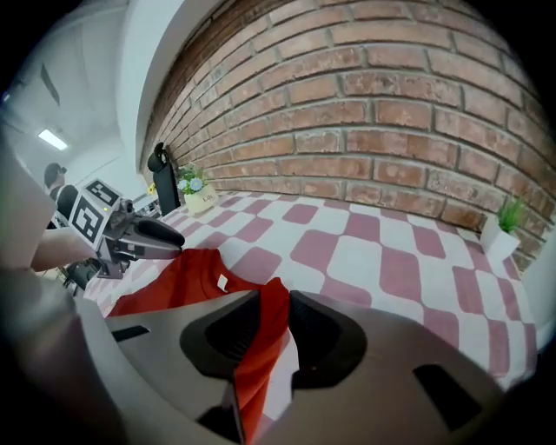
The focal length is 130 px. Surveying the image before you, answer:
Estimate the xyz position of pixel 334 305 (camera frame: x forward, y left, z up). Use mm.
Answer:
(75, -40, -51)

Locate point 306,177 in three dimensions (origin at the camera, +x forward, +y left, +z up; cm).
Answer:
(33.4, -8.5, 13.5)

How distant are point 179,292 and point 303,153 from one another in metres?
0.39

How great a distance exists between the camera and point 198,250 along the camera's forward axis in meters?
0.24

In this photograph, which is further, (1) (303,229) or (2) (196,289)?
(1) (303,229)

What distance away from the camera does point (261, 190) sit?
0.46 m

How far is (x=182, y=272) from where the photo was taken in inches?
8.11

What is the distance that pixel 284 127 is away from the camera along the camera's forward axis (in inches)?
11.04

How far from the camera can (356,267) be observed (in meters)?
0.17

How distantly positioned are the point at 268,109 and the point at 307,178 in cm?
21.1

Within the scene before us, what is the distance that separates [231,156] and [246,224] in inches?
11.80

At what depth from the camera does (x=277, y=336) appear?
0.12 m

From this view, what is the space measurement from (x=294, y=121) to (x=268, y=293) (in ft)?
1.17

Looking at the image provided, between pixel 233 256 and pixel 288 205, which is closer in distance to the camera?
pixel 233 256

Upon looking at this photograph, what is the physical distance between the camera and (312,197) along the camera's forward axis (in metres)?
0.36

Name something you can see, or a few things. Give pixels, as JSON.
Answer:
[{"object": "small green plant", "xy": [499, 227]}]

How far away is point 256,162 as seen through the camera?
395mm

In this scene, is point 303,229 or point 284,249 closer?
point 284,249
